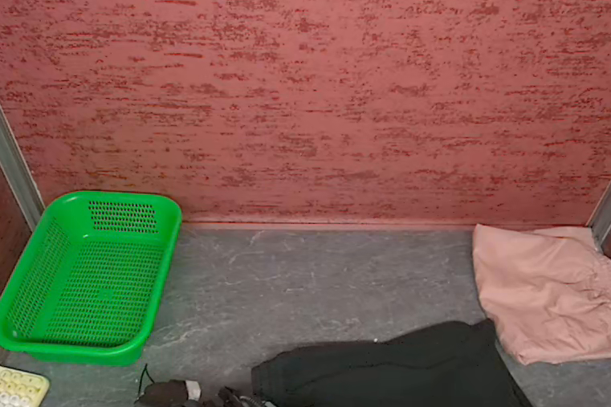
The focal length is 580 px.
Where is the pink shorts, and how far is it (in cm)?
(547, 293), 108.7 cm
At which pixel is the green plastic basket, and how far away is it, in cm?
(90, 281), 113.6 cm
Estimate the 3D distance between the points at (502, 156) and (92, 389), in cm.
87.3
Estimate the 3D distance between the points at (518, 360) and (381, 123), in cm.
48.4
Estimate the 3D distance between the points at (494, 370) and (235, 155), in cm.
62.0
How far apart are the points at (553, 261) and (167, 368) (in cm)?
76.3
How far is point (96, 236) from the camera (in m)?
1.200
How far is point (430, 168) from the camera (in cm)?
115.1
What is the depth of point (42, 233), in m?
1.116
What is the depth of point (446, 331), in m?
1.063
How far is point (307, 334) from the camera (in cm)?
106.4
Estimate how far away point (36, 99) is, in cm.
103.6
